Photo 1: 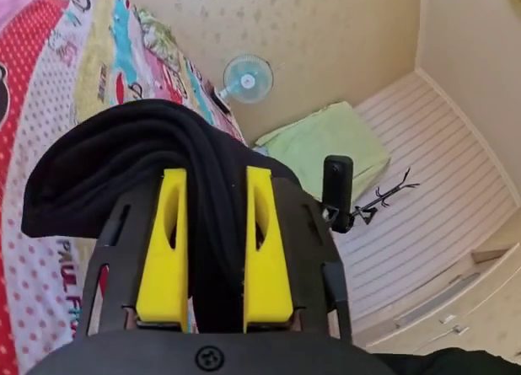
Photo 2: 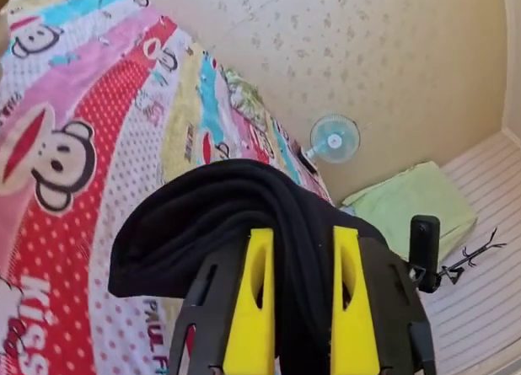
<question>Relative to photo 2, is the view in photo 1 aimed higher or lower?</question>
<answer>lower</answer>
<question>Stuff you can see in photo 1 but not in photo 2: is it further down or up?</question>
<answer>down</answer>
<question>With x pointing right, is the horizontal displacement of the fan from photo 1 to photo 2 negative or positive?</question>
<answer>positive</answer>
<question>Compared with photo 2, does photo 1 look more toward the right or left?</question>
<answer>right</answer>
